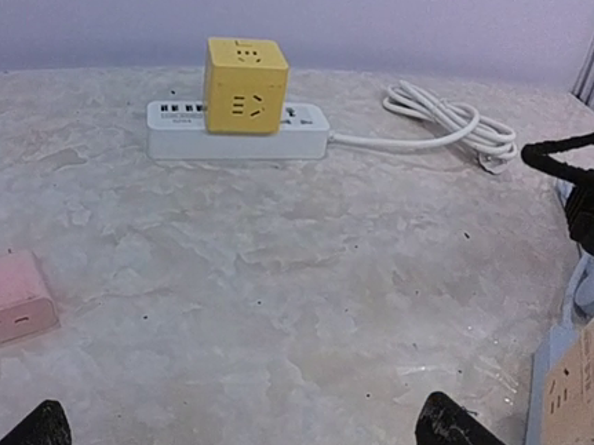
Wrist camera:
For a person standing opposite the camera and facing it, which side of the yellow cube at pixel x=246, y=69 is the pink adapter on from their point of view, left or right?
right
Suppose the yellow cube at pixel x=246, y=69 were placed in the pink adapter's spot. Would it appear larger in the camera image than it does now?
yes
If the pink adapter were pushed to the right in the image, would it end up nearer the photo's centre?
yes
